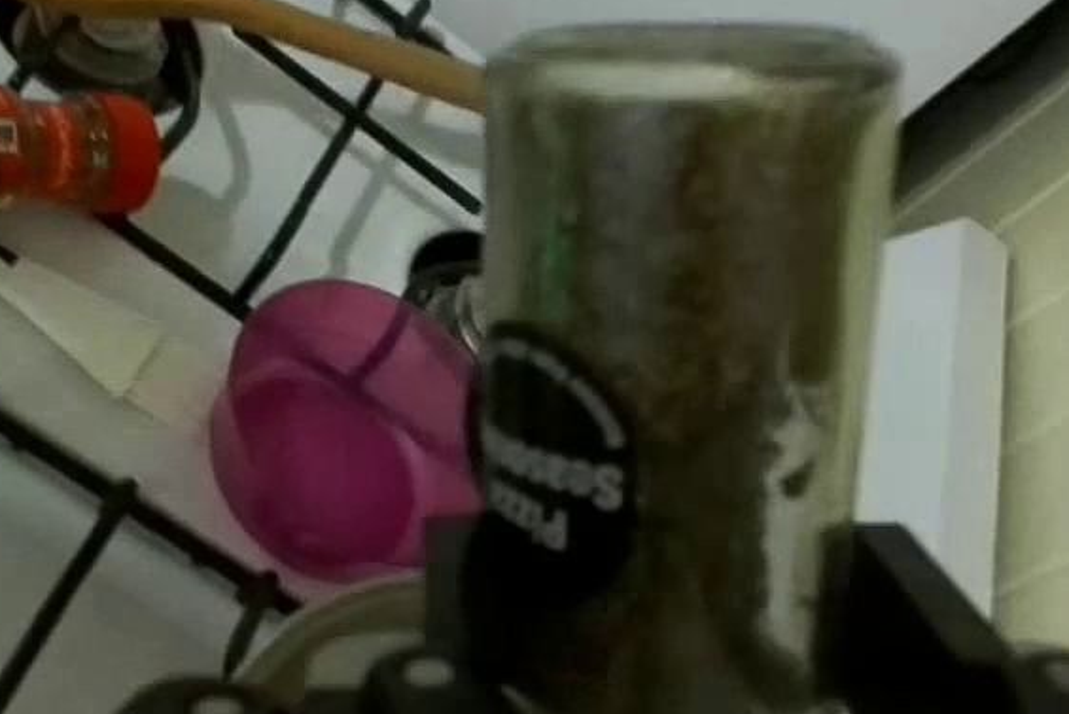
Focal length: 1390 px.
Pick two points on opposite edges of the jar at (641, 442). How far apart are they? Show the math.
Physical size ~ 4.0 cm
Edges: (478, 432), (857, 456)
Size in the image = sqrt((857 - 478)**2 + (456 - 432)**2) = 380 px
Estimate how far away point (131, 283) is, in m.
0.544
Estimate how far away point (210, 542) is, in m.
0.511
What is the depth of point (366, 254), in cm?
63.7
